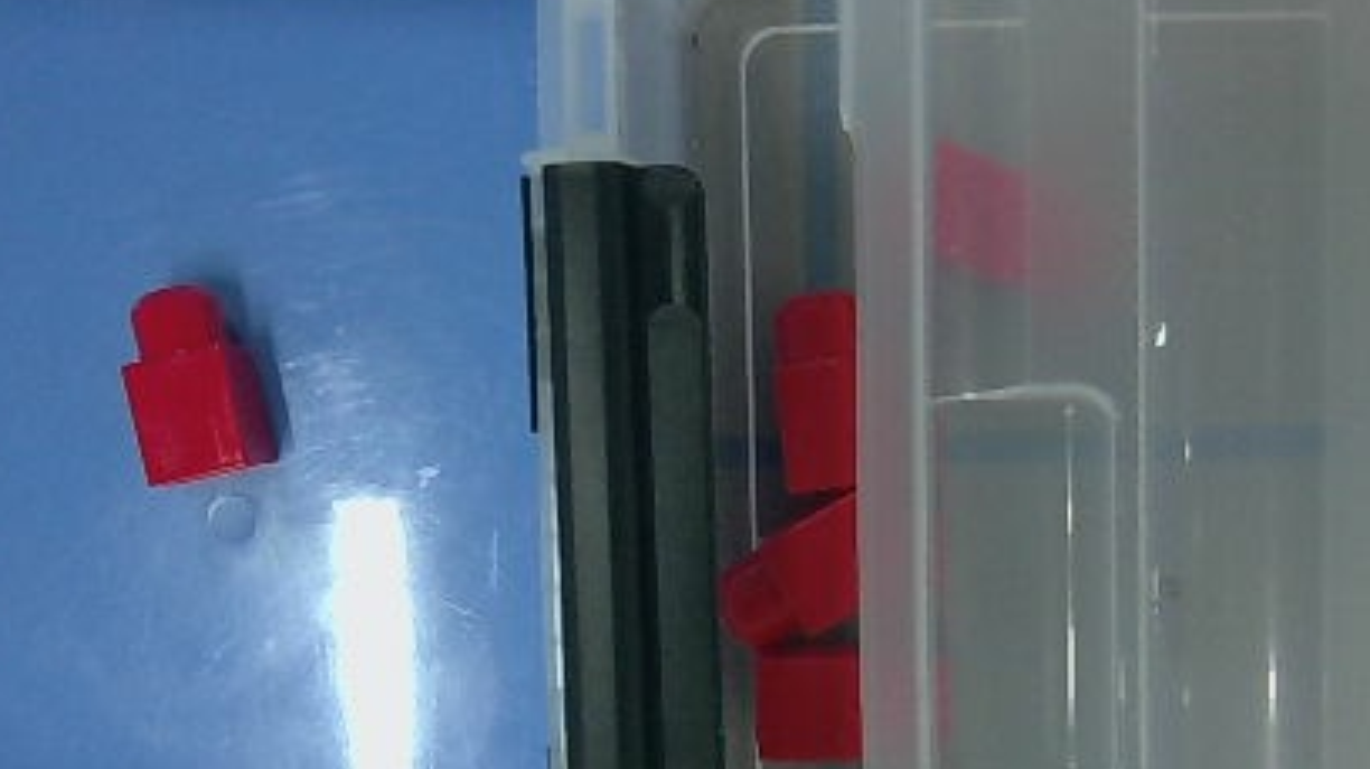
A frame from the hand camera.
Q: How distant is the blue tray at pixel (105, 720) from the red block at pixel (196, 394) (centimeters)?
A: 11.2cm
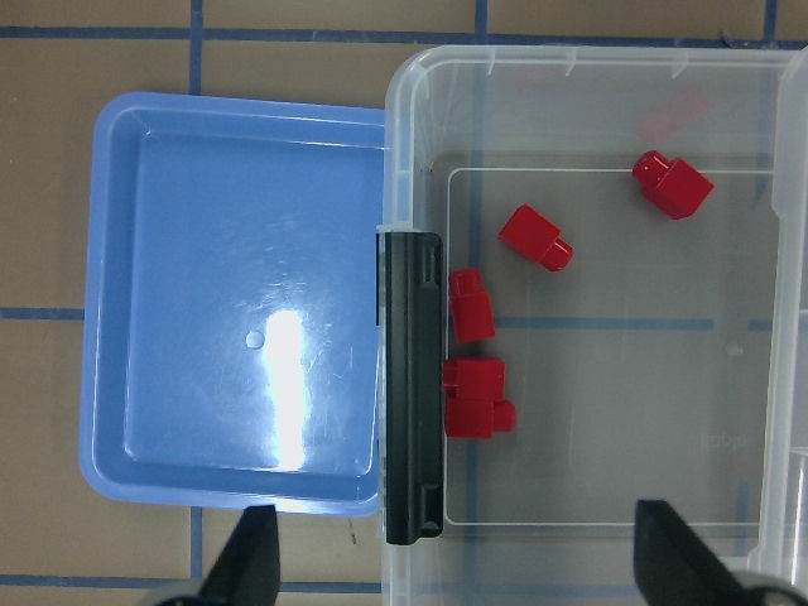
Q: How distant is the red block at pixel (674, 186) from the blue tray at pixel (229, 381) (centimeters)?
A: 40.1cm
